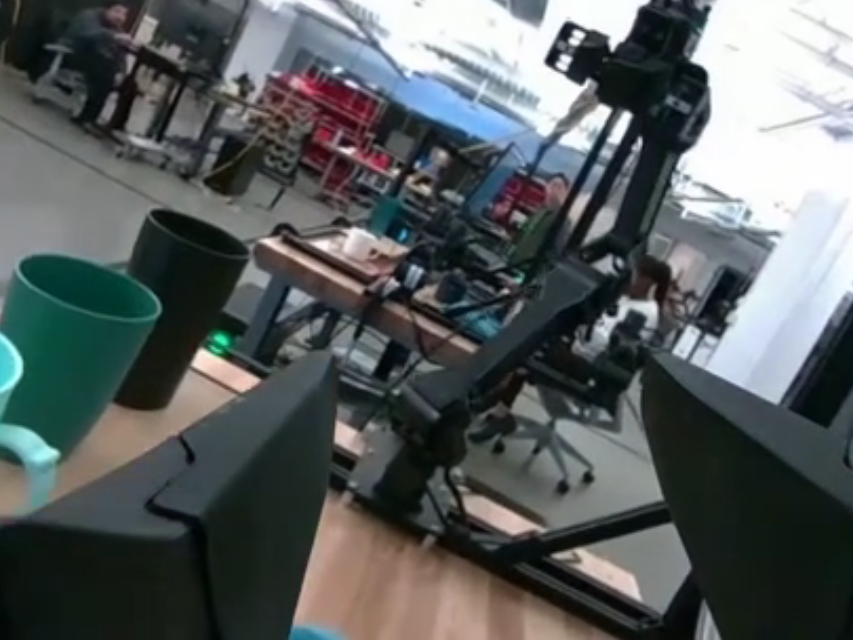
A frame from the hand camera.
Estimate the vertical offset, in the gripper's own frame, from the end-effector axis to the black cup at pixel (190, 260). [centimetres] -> For the arm to point straight at the black cup at pixel (190, 260), its up/down shift in the tool frame is 9.4 cm down.
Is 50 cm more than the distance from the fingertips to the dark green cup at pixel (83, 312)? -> Yes
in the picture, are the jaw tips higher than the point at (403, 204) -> No.
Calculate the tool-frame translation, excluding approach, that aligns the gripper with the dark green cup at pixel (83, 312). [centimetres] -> Go 19.4 cm to the left and 8.4 cm down.
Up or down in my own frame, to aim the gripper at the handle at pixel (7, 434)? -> In the gripper frame, pointing straight at the handle at pixel (7, 434) requires the gripper to move down.
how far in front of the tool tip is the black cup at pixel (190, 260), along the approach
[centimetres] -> 33.2 cm from the fingertips.
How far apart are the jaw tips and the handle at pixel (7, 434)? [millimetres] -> 245 mm, roughly.
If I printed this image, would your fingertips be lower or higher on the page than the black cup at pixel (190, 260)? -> In the image, the fingertips appear lower than the black cup at pixel (190, 260).
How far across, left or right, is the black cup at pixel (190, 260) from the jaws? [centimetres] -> I'd say 17.8 cm to the left.
